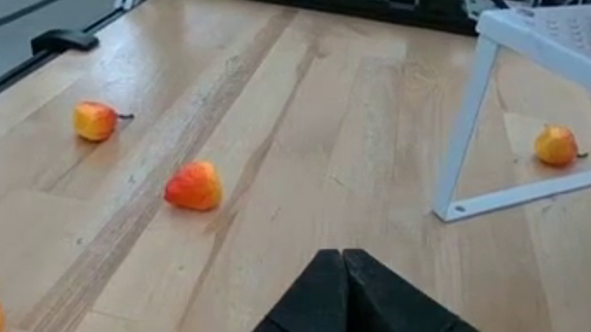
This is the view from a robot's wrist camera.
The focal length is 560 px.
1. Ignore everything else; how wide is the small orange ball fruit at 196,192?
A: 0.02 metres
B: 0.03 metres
B
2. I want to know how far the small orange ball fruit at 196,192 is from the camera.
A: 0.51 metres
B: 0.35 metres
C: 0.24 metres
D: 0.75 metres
B
